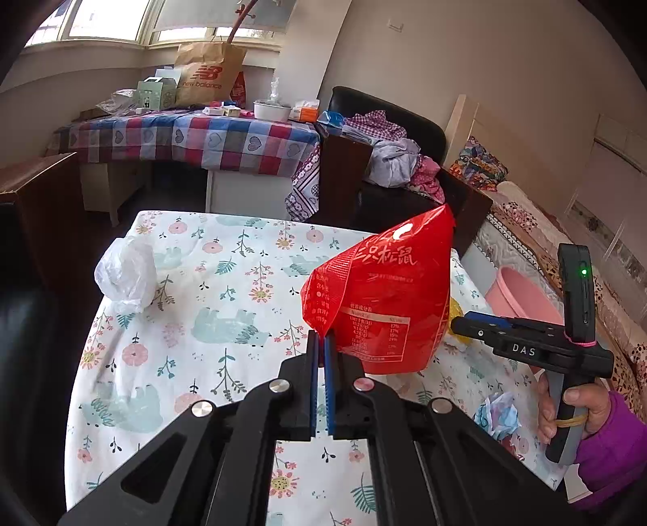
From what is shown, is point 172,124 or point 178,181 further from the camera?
point 178,181

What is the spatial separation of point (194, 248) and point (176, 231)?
0.125ft

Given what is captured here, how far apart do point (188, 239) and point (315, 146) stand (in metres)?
0.727

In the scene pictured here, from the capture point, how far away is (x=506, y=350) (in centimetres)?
15.8

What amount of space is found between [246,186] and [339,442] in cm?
97.2

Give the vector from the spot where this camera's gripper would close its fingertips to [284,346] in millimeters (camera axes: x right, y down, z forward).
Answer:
(-31, 26, 72)

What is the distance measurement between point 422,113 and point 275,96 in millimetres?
1039

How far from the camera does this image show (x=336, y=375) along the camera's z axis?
8.6cm

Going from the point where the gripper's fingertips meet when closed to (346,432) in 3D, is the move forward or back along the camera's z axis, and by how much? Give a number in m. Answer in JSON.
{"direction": "back", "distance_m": 0.065}

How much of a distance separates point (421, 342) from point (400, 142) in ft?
4.134

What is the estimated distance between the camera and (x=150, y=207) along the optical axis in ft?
3.510

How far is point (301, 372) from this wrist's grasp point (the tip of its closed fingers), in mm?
43

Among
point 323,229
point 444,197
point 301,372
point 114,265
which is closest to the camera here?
point 301,372

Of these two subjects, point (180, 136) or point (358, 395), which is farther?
point (180, 136)

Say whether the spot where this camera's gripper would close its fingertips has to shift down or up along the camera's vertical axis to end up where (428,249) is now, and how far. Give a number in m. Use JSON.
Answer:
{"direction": "up", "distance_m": 0.046}

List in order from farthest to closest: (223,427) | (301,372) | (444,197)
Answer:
1. (444,197)
2. (301,372)
3. (223,427)

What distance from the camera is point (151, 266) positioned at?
16.8 cm

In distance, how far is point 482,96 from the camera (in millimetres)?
1206

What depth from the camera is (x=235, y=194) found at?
95.3cm

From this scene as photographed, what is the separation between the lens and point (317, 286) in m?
0.119

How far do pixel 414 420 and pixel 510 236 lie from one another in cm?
127.4

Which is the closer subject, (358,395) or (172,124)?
(358,395)

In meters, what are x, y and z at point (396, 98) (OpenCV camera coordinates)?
(0.483, -1.149, 1.270)

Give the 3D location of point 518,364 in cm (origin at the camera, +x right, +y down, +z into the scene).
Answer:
(27.4, 12.5, 25.0)

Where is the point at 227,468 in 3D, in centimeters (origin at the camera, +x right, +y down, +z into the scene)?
(-2.2, 4.5, 4.2)

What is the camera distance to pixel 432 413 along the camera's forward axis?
0.205 feet

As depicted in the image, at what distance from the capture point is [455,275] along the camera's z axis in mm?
385
